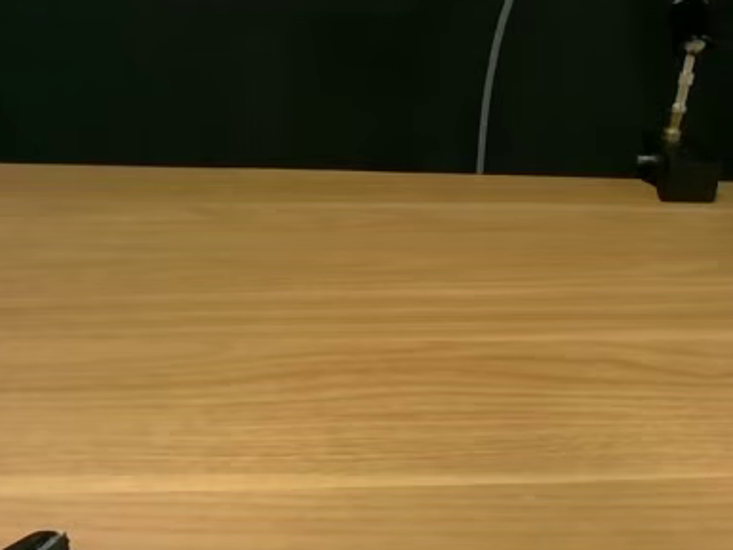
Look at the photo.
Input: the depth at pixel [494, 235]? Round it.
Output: approx. 52cm
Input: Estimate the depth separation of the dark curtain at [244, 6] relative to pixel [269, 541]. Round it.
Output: approx. 38cm
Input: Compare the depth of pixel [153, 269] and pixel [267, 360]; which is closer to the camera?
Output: pixel [267, 360]
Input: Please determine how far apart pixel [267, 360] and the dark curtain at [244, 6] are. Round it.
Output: approx. 39cm
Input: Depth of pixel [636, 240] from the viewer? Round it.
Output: approx. 51cm
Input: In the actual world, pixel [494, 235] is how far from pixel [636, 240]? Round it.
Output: approx. 10cm
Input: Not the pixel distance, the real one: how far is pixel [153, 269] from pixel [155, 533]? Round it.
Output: approx. 21cm
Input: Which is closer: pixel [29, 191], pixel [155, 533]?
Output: pixel [155, 533]
